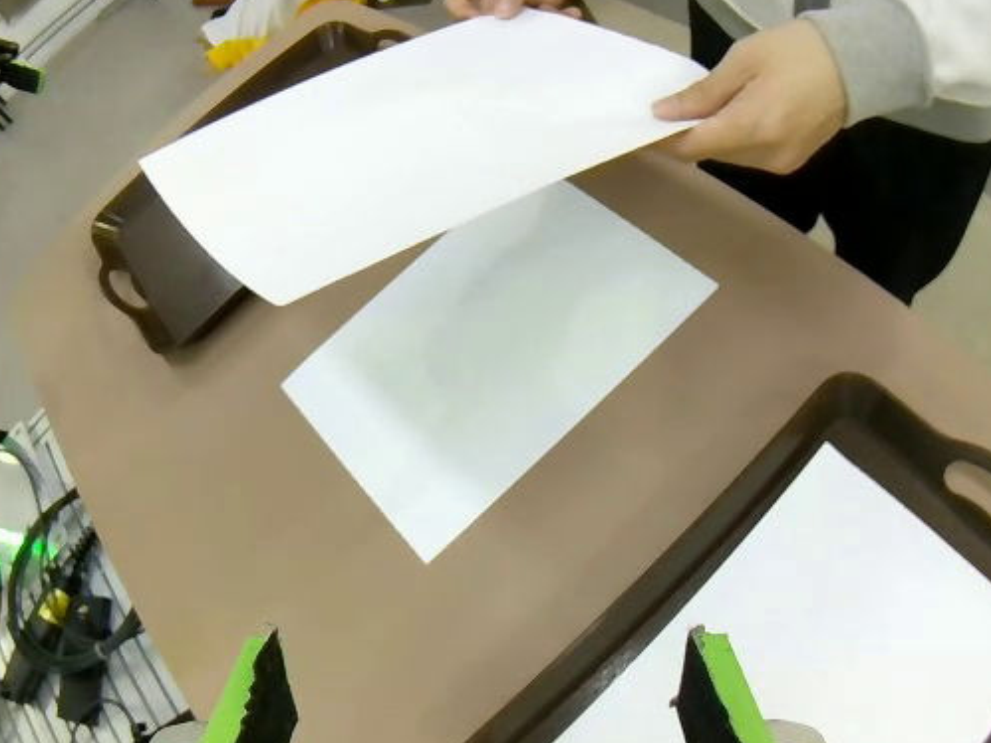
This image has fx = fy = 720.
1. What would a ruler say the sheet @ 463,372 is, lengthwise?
approx. 11.5 inches
